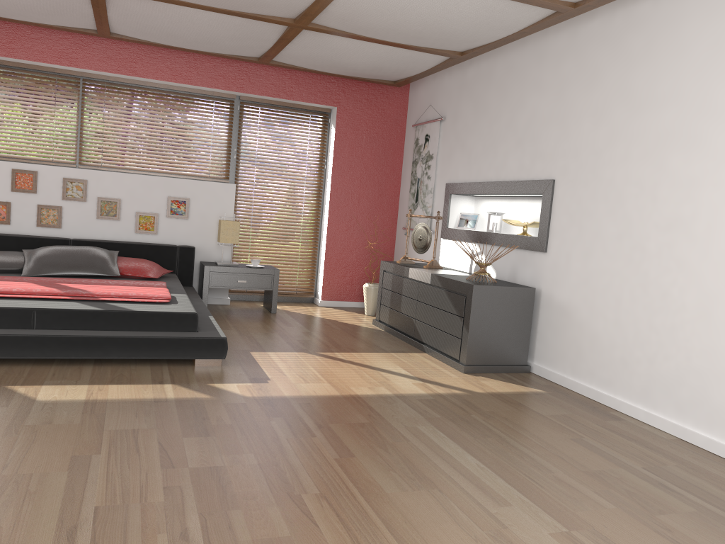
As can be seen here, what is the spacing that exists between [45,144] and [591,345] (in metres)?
5.03

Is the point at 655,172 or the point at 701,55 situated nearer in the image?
the point at 701,55

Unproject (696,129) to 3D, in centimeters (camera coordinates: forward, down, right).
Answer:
(329, -74, 175)

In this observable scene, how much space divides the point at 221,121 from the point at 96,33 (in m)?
1.37

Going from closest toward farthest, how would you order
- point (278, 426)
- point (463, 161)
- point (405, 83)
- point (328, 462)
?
point (328, 462) < point (278, 426) < point (463, 161) < point (405, 83)

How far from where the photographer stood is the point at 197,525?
1.96m

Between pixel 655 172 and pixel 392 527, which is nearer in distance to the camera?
pixel 392 527

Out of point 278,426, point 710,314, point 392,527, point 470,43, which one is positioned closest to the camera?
point 392,527

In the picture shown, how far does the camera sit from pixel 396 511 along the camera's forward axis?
218cm

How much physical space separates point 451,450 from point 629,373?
143 centimetres

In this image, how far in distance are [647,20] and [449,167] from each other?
241 centimetres

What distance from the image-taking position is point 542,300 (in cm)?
443

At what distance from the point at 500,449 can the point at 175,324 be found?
6.94ft

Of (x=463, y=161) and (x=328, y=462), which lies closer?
(x=328, y=462)

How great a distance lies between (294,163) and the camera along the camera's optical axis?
6.65m

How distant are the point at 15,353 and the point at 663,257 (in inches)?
142

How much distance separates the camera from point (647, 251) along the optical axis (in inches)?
140

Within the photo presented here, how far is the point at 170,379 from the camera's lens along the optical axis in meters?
3.52

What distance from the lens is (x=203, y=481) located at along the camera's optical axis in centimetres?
228

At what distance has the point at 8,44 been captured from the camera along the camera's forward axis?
5.48m

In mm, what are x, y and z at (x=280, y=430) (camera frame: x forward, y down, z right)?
(2867, 723, -373)

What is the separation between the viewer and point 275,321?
18.4 feet

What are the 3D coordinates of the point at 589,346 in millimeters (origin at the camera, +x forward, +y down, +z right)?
(3961, 471, 1432)
